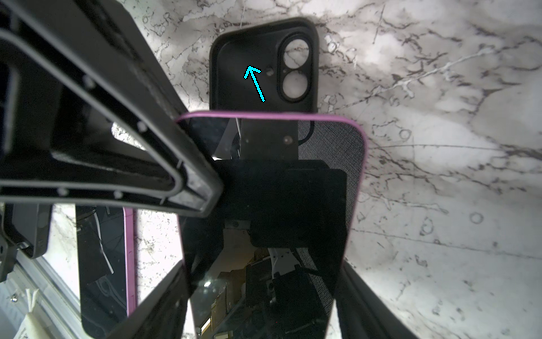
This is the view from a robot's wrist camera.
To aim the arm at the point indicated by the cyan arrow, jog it 0.008 m left and 0.084 m up.
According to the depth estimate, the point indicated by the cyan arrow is 0.131 m from the camera.
